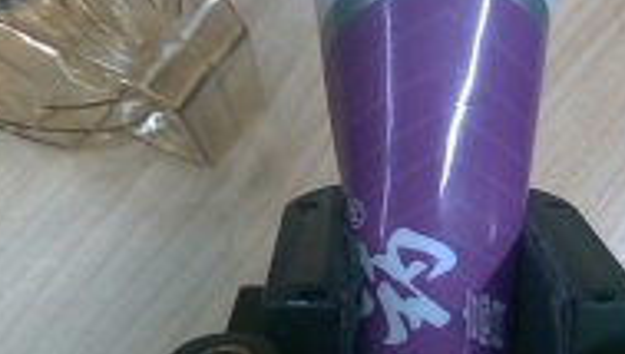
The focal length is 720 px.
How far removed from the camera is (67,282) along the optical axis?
0.653 ft

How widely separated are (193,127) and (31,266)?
0.093 meters

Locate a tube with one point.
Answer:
(431, 143)

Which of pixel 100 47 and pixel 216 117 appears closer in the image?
pixel 100 47

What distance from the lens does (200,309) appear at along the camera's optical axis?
194 mm

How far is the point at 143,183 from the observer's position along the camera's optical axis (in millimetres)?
203

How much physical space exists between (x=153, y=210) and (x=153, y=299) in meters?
0.025

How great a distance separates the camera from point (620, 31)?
0.657 ft

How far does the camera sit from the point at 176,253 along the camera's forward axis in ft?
0.650

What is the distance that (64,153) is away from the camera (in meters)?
0.207

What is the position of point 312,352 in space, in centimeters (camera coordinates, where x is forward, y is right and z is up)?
(7.6, 0.0, -1.9)

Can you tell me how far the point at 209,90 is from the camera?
12.9cm

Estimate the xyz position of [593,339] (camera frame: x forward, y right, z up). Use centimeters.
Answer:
(7.2, 2.9, -1.7)

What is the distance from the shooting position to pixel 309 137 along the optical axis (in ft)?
0.662

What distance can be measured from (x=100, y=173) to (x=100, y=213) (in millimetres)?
11

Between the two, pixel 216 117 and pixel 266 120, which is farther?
pixel 266 120

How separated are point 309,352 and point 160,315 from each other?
127 millimetres

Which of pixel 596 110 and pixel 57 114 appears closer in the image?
pixel 57 114
